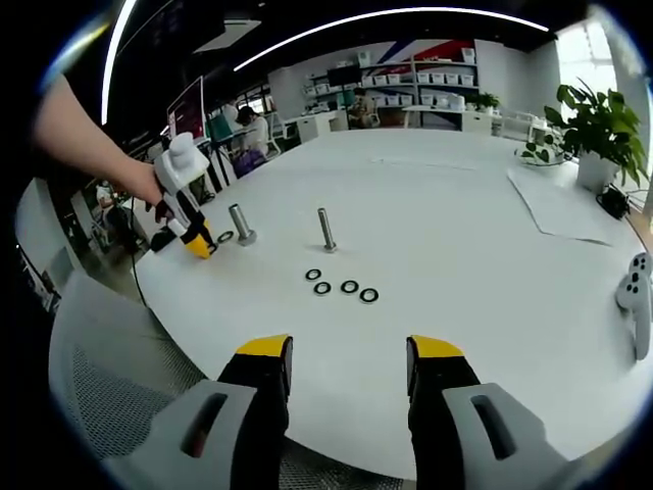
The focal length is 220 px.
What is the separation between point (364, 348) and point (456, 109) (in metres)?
3.166

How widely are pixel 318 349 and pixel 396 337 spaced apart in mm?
70

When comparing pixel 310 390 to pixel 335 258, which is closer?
pixel 310 390

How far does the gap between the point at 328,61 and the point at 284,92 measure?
1.420 metres

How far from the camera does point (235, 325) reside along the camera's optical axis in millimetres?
211

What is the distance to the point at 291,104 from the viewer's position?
4702 millimetres

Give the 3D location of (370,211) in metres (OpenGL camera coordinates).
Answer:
(0.050, 0.054, -0.349)

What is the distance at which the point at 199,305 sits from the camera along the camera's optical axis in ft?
0.793

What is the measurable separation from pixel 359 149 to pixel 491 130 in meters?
2.478

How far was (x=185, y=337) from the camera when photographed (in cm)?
20.1

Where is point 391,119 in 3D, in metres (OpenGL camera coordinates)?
(1.195, 2.918, -4.351)

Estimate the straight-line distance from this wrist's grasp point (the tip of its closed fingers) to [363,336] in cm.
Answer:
6.3

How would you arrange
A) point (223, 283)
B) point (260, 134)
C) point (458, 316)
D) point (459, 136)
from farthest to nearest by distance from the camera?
point (260, 134), point (459, 136), point (223, 283), point (458, 316)

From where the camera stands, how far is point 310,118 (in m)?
3.038

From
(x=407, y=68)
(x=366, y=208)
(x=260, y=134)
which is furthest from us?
(x=407, y=68)

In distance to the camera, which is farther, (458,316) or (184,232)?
(184,232)

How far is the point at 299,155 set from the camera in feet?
2.539

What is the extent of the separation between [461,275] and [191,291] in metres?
0.370

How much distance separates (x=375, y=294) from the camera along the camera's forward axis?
21.7 cm

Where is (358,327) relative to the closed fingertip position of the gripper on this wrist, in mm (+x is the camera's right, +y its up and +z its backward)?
(6, -22, -64)

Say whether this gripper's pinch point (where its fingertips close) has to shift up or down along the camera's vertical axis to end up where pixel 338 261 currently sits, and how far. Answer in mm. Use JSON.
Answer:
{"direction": "up", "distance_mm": 34}

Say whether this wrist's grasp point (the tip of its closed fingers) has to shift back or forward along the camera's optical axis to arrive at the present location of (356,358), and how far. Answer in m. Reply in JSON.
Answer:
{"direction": "forward", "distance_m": 0.038}

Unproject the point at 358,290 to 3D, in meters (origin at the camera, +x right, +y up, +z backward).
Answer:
(0.020, -0.049, -0.227)

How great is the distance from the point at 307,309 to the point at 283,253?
110 mm

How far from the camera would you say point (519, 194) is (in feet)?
1.057

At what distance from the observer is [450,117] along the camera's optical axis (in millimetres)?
3413
